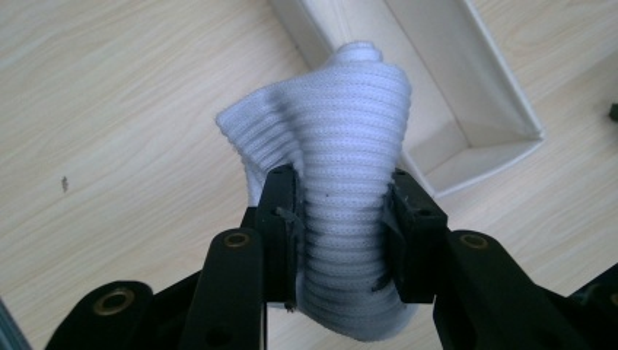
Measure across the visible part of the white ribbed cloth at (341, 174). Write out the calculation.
Physical size ≈ 8.4 cm
Edges: (302, 76), (402, 327)
Size in pixels = √((402 − 302)² + (327 − 76)²) = 270 px
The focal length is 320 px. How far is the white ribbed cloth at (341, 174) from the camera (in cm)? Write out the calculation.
Depth = focal length × physical size / size in pixels = 320 × 8.4 / 270 = 10.0 cm
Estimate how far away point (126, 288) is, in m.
0.060
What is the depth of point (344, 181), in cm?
9.3
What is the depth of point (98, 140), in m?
0.318
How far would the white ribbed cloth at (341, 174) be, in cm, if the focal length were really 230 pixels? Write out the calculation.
Depth = focal length × physical size / size in pixels = 230 × 8.4 / 270 = 7.2 cm
